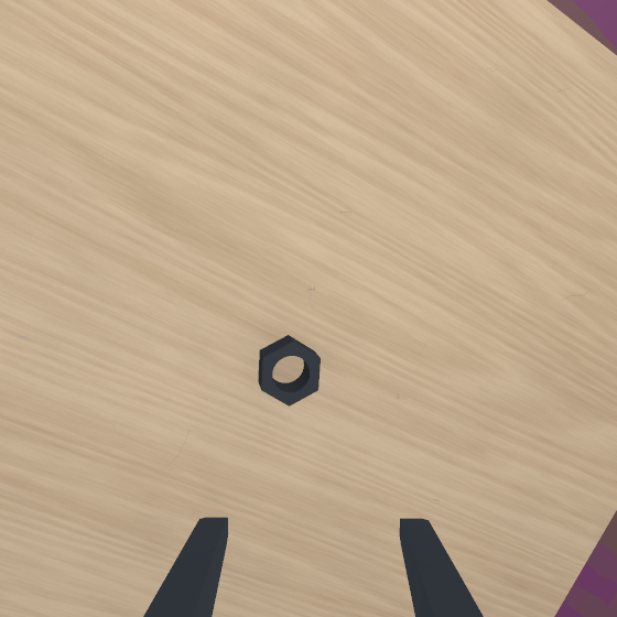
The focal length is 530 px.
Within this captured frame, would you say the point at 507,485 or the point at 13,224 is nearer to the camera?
the point at 13,224

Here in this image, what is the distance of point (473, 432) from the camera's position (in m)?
0.205

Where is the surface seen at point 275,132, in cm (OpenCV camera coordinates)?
(-1.0, -5.7, 17.0)

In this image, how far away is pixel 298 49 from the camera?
0.549ft

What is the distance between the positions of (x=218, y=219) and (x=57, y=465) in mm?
97

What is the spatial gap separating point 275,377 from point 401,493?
0.069 metres

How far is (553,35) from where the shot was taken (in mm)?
184

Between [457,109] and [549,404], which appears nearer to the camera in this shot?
[457,109]

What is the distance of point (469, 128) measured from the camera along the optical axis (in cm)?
18.3

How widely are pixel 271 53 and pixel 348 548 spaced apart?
17.7 cm

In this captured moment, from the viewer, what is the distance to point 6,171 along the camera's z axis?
157 millimetres

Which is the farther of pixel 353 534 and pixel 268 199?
pixel 353 534

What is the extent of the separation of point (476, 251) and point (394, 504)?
10.0 centimetres

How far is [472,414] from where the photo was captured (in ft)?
0.668

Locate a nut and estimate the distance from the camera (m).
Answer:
(296,386), 0.181 m

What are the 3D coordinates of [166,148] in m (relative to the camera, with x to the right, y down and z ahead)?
(-0.044, -0.050, 0.165)

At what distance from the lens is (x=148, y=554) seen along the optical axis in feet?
0.612

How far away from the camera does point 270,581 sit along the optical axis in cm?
19.8
